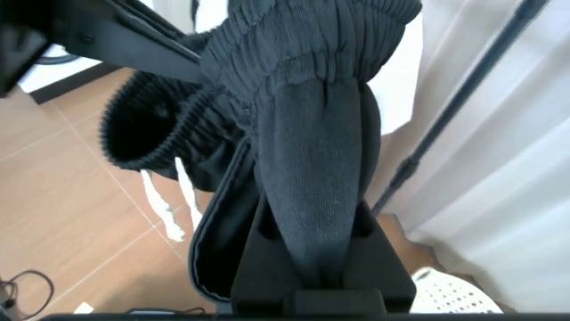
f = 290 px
**Question:** Identify whichever of the surface at column 492, row 296 and the surface at column 481, row 129 lies farther from the camera.
**Answer:** the surface at column 492, row 296

**Question:** The surface at column 494, row 284 — depth? (in m)
**Answer:** roughly 1.20 metres

**Question:** Of the surface at column 96, row 209 and the surface at column 64, row 274, which has the smaller depth?
**Answer:** the surface at column 64, row 274

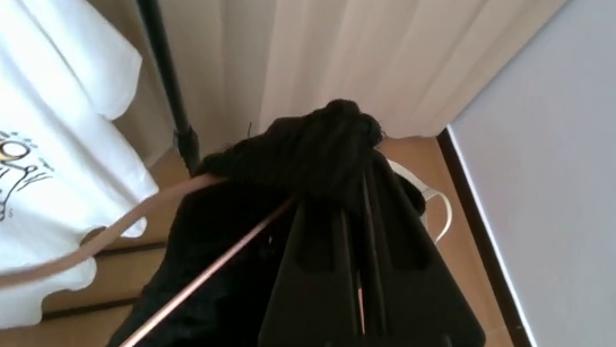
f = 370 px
**Question:** Identify whichever of the surface at column 609, row 280 and the surface at column 448, row 241 lies farther from the camera.
**Answer:** the surface at column 448, row 241

**Question:** The surface at column 340, row 80 — depth? (in m)
**Answer:** roughly 1.15 metres

**Question:** Of the surface at column 239, row 69 and the surface at column 483, row 133, which has the smaller depth?
**Answer:** the surface at column 239, row 69

